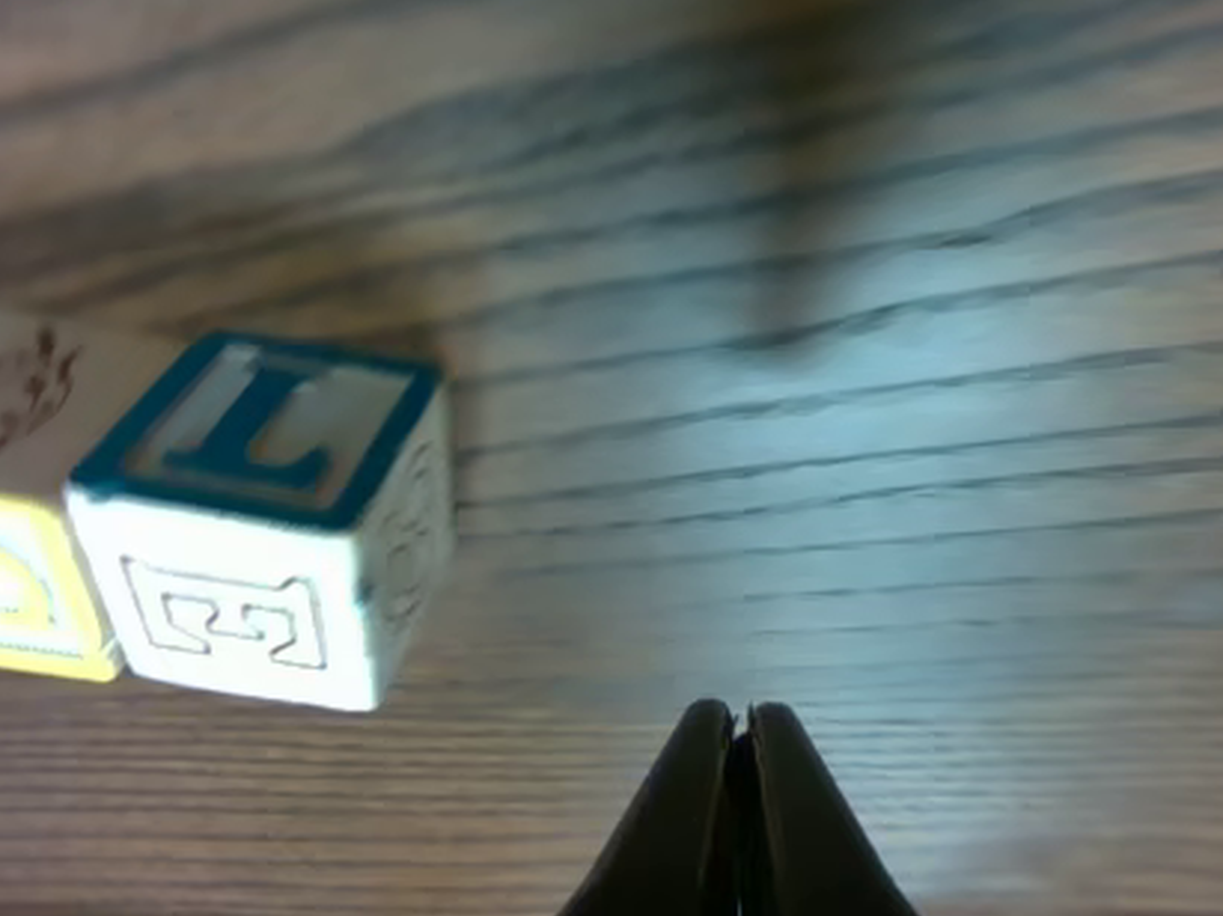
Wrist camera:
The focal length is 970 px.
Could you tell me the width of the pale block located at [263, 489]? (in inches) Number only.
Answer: 1.7
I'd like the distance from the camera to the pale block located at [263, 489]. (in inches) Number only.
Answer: 3.9
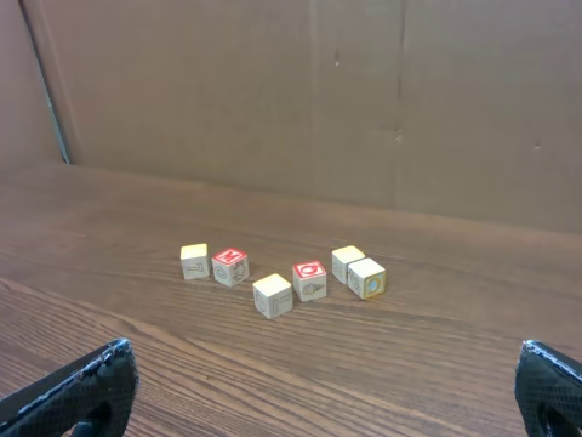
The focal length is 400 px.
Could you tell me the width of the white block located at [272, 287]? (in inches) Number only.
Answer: 1.7
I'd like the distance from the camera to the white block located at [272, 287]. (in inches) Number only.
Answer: 15.9
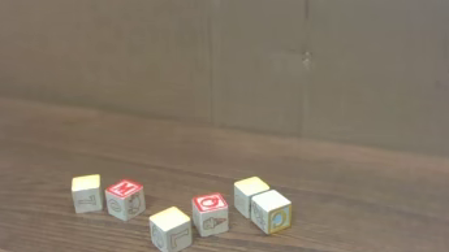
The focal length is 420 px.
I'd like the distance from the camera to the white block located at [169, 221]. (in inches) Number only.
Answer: 15.8
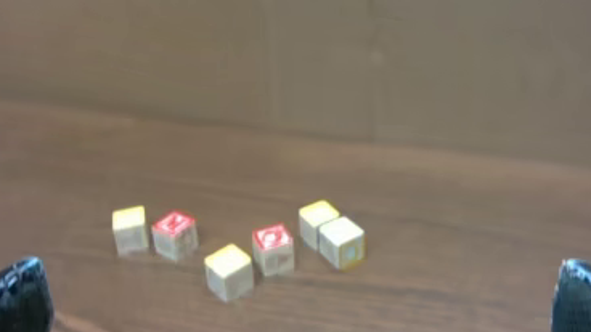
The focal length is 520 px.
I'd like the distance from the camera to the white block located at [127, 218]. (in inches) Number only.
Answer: 20.0
